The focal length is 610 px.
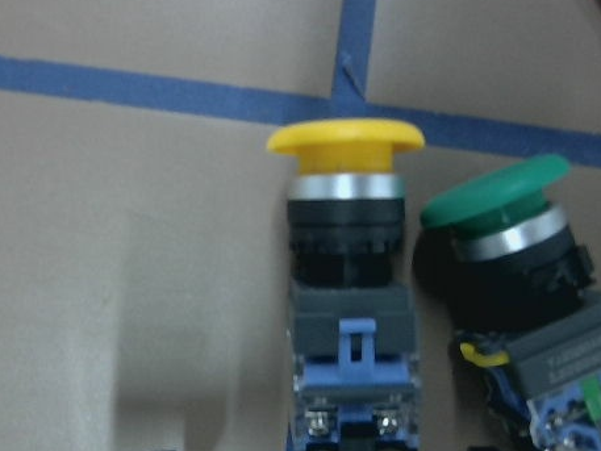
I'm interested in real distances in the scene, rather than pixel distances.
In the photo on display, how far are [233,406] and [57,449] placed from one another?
0.168 feet

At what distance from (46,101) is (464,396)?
0.148 meters

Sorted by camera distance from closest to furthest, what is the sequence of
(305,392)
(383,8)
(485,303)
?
(305,392) < (485,303) < (383,8)

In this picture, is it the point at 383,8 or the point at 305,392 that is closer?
the point at 305,392

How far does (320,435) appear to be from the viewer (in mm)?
142

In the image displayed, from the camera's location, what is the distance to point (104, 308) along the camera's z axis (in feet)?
0.562

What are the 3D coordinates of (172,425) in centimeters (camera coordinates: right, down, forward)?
(-3.6, 5.7, 17.0)

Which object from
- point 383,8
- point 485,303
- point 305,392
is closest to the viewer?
point 305,392

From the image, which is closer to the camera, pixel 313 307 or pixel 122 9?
pixel 313 307

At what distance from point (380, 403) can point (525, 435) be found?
0.161 ft

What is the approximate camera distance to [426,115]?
18.4 cm

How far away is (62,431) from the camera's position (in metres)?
0.167

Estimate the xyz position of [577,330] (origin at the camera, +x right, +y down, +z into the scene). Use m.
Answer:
(0.068, 0.026, 0.151)

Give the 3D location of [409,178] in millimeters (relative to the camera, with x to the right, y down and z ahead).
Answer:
(32, -14, 182)

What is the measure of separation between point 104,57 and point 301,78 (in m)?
0.057

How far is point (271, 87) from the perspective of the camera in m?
0.180

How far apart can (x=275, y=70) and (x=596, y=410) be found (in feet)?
0.411

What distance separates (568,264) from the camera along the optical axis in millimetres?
152

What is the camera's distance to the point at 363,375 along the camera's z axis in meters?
0.140

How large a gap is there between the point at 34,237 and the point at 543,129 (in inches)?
5.99

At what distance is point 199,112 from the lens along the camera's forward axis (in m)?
0.178

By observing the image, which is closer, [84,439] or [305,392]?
[305,392]

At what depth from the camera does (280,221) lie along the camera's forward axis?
178mm
